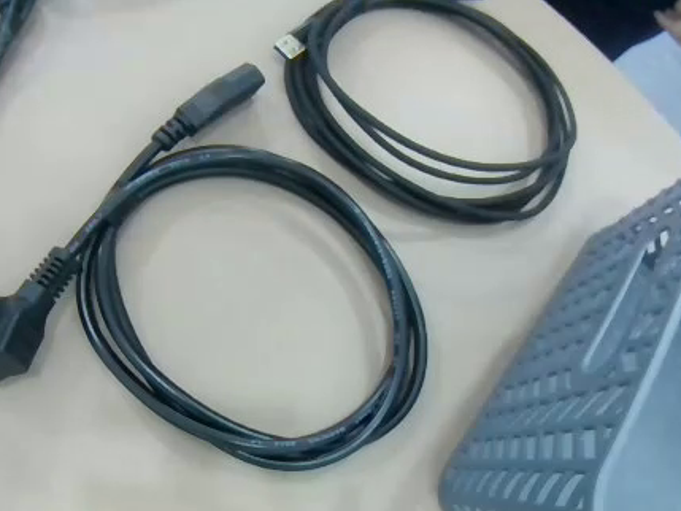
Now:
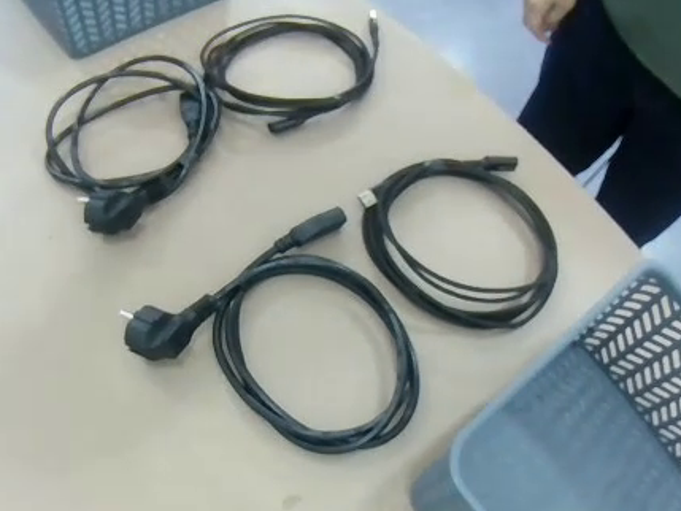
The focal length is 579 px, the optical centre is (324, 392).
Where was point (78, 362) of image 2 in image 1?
out of view
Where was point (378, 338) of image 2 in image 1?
[347, 264]
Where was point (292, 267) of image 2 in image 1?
[189, 169]
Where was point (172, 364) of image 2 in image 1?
[21, 379]
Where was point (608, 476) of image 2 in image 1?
[672, 405]
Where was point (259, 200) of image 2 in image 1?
[117, 77]
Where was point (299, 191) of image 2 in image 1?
[178, 52]
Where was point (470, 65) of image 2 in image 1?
out of view
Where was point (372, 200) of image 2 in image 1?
[296, 48]
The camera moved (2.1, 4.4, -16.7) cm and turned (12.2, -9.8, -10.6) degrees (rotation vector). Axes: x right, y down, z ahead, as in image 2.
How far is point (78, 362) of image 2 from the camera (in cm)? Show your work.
Same point in image 1: out of view, so can't triangulate
Depth by eye ~ 40.6 cm
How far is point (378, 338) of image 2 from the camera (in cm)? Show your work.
Same point in image 1: (347, 264)
Lens distortion: small
Without the rotation = (347, 264) rotated by (-12.2, 9.8, 10.6) degrees = (458, 403)
Parallax in x = 458 - 378 = 80 px
Pixels from centre = 458 - 324 = 134 px
Depth = (focal length * move right - pixels from centre * move ahead) / parallax = (579 * 2.1 - 134 * (-16.7)) / 80 = (1215.9 - (-2237.8)) / 80 = 3453.7 / 80 = 43.2 cm
